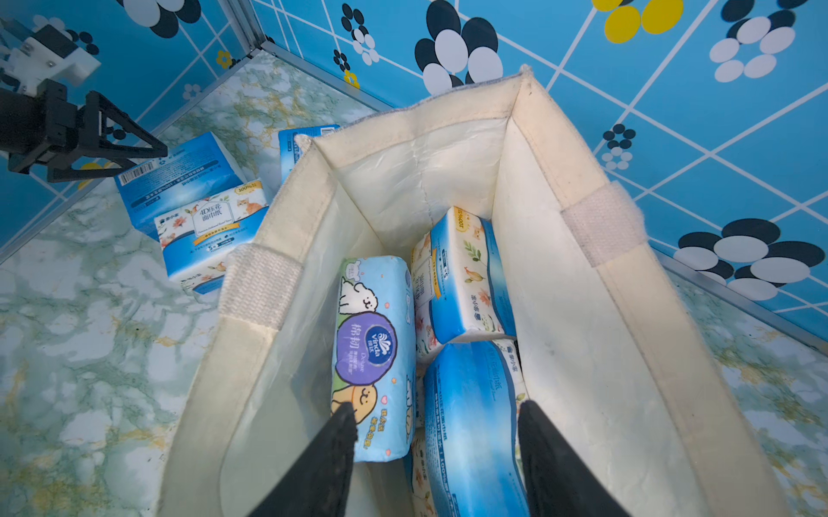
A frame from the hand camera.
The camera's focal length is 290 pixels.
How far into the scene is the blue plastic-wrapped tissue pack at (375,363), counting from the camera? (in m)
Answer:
Approx. 0.176 meters
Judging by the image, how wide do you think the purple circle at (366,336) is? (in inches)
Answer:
Approx. 1.4 inches
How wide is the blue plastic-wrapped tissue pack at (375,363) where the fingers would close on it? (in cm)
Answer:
Approx. 5.2 centimeters
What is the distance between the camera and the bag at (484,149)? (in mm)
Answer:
Approx. 216 millimeters
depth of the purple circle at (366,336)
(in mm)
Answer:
Approx. 181 millimeters
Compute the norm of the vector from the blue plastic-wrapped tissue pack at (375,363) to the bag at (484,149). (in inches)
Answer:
Approx. 6.3 inches
